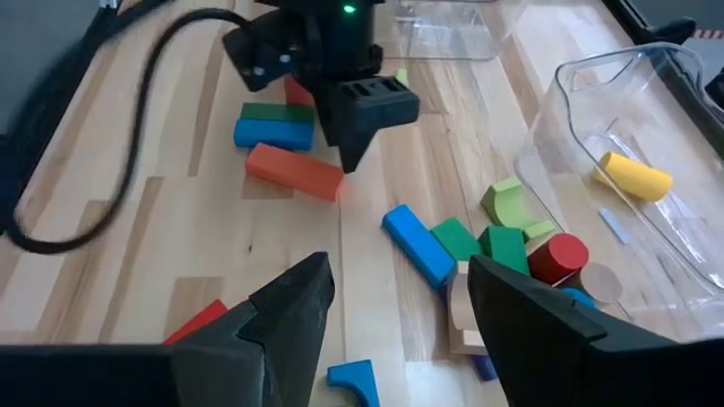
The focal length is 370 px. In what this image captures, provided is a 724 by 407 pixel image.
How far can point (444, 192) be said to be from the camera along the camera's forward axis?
1.184 ft

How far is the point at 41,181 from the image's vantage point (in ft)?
1.059

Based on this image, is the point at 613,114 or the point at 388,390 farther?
the point at 613,114

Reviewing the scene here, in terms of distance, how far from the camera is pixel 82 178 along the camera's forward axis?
1.078 feet

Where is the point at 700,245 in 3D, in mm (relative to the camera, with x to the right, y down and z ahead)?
(326, 40, 355)

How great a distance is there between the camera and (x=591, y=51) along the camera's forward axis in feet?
1.719

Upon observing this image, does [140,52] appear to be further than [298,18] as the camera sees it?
Yes

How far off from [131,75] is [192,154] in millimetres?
144

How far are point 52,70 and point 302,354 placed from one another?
49.6 centimetres

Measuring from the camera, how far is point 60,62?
404mm

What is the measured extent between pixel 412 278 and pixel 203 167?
0.730ft

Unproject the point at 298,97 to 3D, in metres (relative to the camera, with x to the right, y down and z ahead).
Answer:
(-0.079, -0.120, 0.404)

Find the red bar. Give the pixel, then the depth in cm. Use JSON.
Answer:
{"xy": [293, 171], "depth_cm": 34.0}

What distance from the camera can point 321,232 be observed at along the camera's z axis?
1.061 feet

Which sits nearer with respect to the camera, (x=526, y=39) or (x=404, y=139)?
(x=404, y=139)

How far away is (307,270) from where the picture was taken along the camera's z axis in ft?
0.294

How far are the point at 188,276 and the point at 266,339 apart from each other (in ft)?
0.877

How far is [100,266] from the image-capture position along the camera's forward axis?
0.943ft
